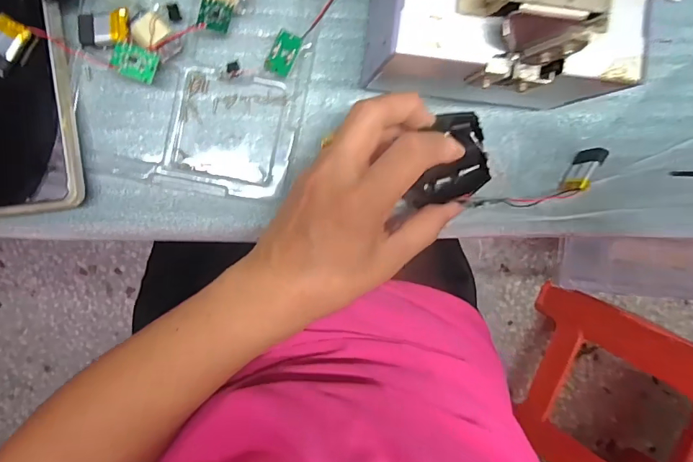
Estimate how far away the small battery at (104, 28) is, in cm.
27.0
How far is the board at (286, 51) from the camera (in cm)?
28.0
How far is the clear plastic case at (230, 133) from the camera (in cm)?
28.5
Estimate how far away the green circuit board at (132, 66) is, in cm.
26.3
